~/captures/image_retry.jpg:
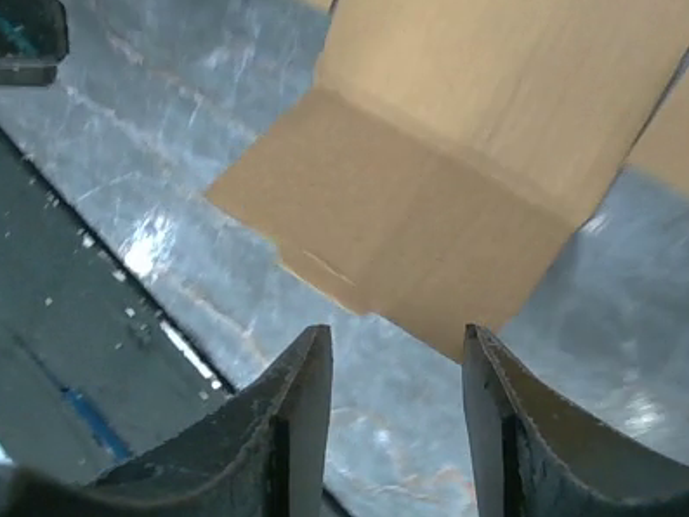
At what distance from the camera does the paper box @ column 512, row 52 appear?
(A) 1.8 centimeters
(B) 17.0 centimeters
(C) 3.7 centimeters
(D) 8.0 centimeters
B
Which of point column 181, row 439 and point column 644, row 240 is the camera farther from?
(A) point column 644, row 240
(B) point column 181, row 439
A
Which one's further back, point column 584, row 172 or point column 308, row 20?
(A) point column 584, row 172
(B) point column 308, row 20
B
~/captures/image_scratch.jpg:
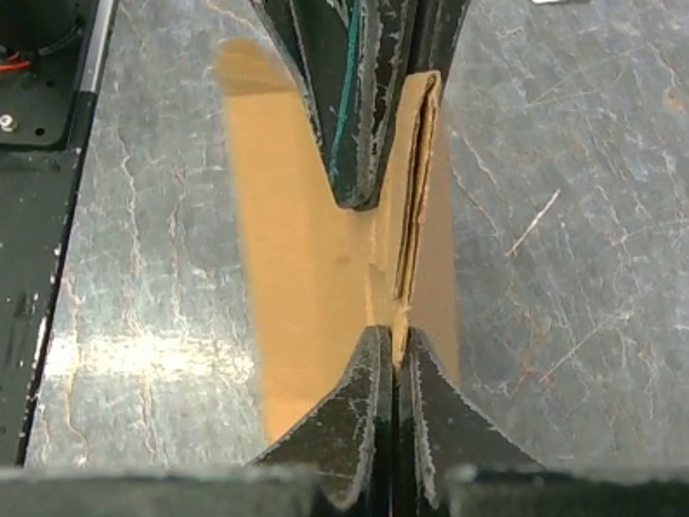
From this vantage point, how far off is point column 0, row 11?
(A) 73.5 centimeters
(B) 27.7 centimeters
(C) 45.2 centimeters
C
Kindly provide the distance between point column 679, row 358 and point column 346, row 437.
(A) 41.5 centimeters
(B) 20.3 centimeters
A
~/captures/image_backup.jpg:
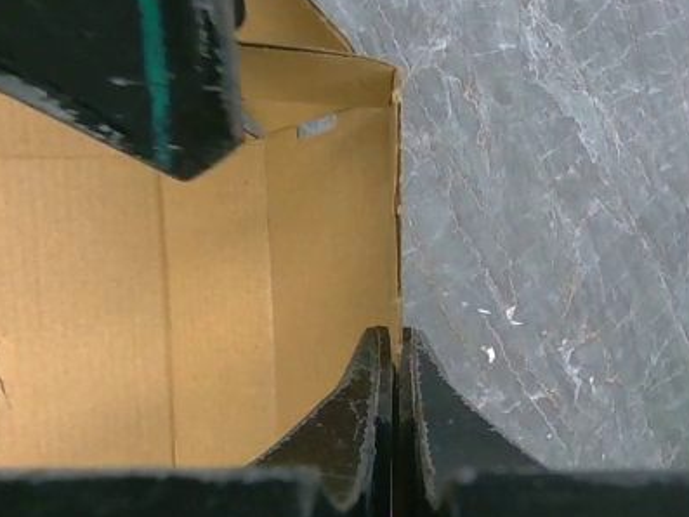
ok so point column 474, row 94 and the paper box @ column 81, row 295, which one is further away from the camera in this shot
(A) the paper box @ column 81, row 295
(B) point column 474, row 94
B
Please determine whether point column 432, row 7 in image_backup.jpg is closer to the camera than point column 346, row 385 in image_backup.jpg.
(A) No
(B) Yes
A
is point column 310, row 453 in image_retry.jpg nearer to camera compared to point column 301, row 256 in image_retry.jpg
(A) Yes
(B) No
A
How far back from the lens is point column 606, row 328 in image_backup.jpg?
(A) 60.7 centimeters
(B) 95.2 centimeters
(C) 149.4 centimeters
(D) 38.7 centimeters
D
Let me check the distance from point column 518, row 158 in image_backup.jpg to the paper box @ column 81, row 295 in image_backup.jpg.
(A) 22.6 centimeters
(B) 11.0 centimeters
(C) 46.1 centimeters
A
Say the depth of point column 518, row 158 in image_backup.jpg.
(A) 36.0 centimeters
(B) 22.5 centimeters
A
